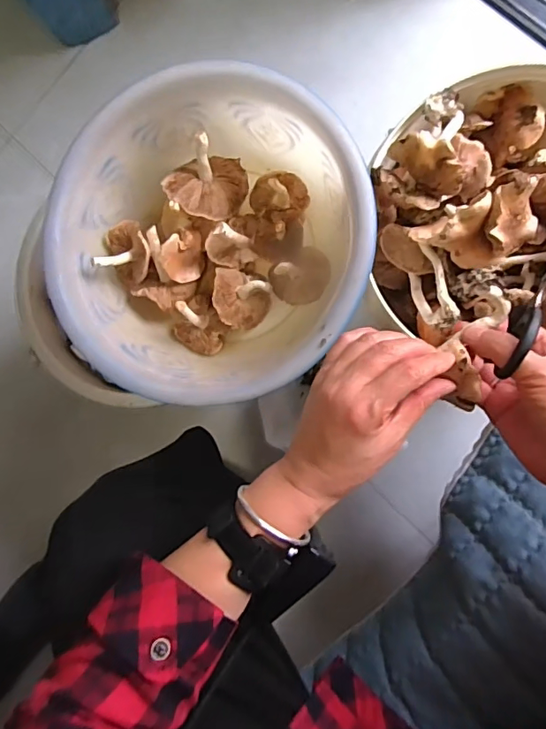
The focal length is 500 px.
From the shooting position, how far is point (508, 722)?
15.75 inches

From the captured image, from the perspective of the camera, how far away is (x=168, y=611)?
33.0cm

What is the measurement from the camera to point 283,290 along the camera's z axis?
1.850 ft

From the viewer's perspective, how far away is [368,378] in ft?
1.073

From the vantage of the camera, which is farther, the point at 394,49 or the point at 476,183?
the point at 394,49

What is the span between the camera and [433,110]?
0.458m

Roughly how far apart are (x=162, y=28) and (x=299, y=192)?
23.26 inches

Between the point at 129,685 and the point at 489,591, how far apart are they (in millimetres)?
287

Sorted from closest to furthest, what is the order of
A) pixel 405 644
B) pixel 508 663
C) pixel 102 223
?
pixel 508 663 < pixel 405 644 < pixel 102 223

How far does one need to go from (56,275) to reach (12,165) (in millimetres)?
579

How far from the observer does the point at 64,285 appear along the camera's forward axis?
51.9 centimetres

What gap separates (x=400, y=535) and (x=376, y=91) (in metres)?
0.703

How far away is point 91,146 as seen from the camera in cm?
51.8

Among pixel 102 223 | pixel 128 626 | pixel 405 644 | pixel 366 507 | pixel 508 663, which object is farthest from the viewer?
pixel 366 507

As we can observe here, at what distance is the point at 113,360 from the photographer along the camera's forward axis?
51.3cm

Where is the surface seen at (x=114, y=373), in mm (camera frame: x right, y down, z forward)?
(-158, 9, 508)

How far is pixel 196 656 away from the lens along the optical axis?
0.332m

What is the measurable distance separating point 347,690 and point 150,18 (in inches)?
41.41

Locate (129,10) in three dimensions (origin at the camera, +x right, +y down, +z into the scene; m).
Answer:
(-0.255, -0.629, 0.883)

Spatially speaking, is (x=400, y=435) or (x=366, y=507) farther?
(x=366, y=507)

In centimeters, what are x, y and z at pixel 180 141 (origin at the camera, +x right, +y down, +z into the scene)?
(-10.3, -24.9, 55.9)

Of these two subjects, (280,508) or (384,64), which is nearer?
(280,508)

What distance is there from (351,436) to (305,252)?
277 millimetres
